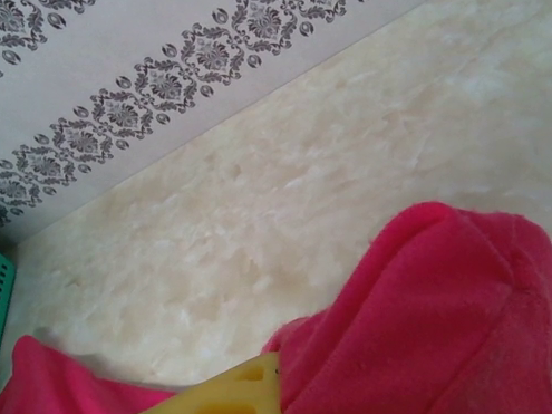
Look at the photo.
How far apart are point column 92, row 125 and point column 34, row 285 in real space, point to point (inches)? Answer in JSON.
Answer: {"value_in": 8.3}
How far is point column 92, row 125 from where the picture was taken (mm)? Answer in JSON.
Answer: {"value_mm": 474}
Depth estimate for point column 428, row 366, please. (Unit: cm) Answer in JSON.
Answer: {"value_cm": 6.2}
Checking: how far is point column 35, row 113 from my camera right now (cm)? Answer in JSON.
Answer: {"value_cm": 45.3}
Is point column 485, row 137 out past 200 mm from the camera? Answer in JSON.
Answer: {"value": true}
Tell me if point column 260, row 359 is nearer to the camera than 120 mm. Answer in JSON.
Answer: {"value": true}
